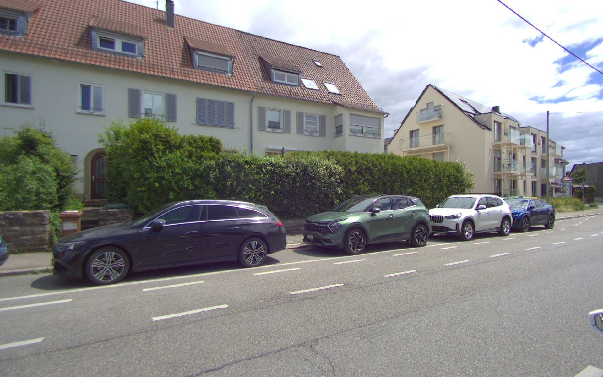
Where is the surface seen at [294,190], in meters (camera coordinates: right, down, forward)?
(-0.37, -0.01, 11.63)

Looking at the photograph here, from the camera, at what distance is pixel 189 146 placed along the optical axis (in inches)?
400

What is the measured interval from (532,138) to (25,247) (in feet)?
154

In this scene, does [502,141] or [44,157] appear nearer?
[44,157]

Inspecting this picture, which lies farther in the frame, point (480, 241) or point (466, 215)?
point (466, 215)

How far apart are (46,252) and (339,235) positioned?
7.52 m

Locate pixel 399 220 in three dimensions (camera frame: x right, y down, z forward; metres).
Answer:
(2.90, 0.85, 9.36)

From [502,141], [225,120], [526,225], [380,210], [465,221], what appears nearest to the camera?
[380,210]

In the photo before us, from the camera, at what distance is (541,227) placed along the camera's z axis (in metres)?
14.5

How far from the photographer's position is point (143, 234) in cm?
591

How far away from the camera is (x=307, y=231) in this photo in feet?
28.6

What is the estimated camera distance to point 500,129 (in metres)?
31.6

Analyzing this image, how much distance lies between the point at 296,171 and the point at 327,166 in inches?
58.5

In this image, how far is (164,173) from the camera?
942 cm

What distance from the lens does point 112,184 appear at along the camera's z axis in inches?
447

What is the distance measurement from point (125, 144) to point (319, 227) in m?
6.42

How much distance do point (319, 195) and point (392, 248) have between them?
14.1 feet

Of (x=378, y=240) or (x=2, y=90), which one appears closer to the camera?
(x=378, y=240)

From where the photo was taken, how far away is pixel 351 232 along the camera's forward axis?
29.3ft

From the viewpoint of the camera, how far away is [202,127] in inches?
722

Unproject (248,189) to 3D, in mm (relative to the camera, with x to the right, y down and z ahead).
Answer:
(-1934, -32, 10798)

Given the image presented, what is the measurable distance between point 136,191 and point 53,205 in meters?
3.04

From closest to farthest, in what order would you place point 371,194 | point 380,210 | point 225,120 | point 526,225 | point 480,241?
point 380,210 → point 480,241 → point 371,194 → point 526,225 → point 225,120
